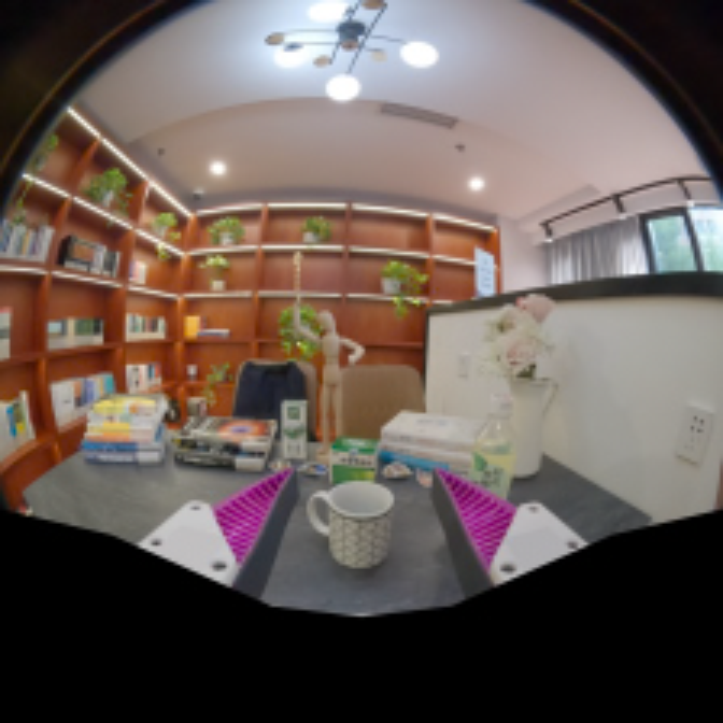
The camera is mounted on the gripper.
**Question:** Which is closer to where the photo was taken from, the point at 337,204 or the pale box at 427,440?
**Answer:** pale box at 427,440

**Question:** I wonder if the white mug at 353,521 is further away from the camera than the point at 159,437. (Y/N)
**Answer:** N

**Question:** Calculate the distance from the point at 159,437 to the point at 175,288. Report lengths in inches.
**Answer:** 101.6

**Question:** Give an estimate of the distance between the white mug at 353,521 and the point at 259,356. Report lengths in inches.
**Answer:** 97.4

